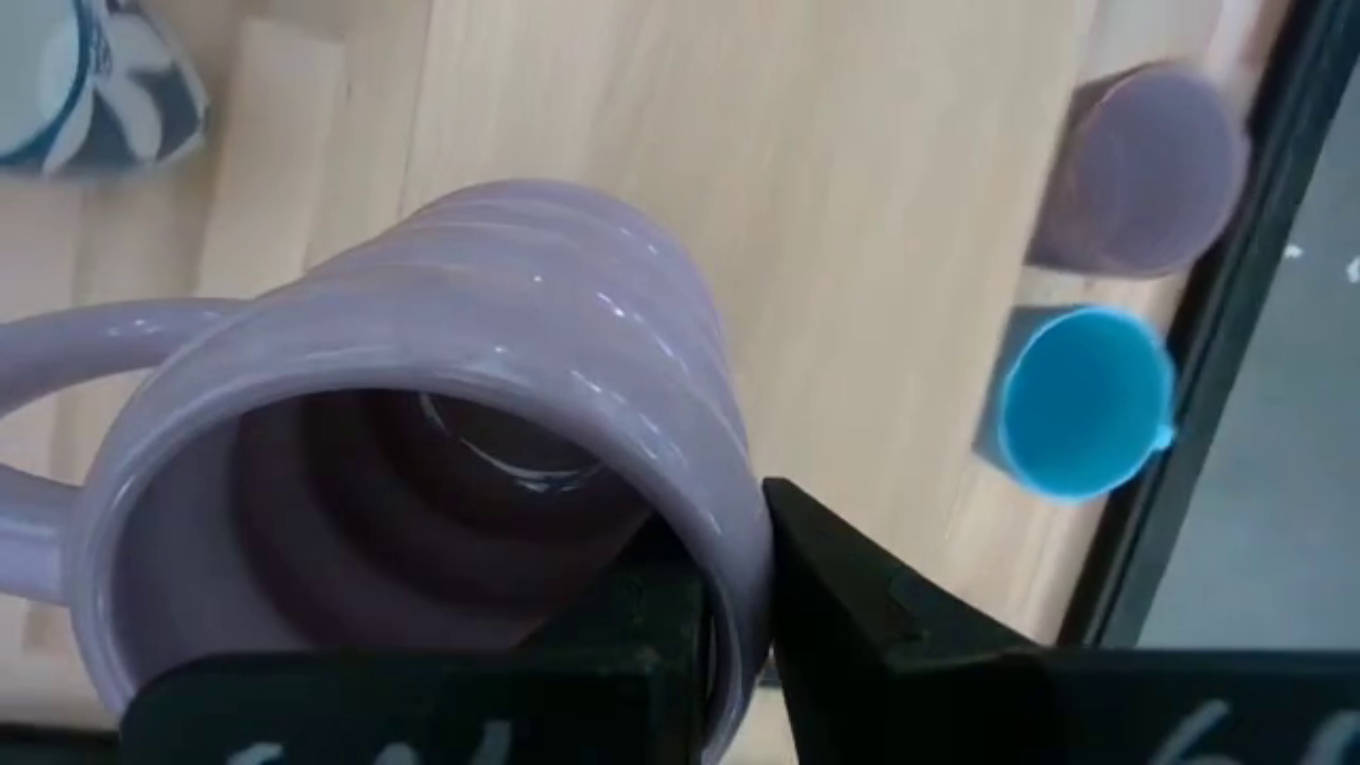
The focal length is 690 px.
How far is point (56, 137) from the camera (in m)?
0.206
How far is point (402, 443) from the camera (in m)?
0.145
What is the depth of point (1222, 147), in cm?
29.1
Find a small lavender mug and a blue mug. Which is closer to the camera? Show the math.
Small lavender mug: pixel (409, 434), depth ≈ 14.6 cm
Blue mug: pixel (1074, 428), depth ≈ 33.2 cm
Compare the depths: 14.6 < 33.2
Closer to the camera: small lavender mug
